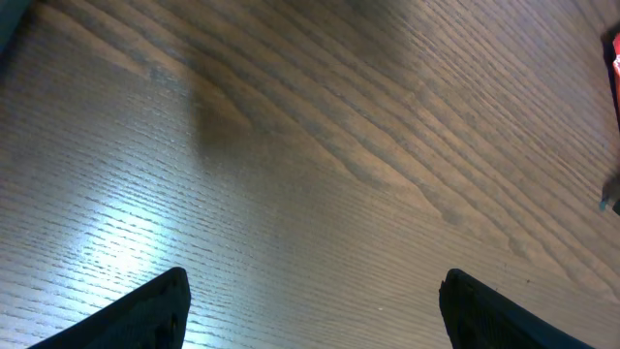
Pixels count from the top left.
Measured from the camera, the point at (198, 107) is 18cm away.
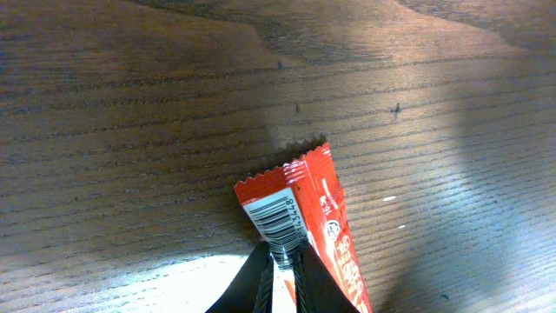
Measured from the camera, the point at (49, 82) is 6cm away.
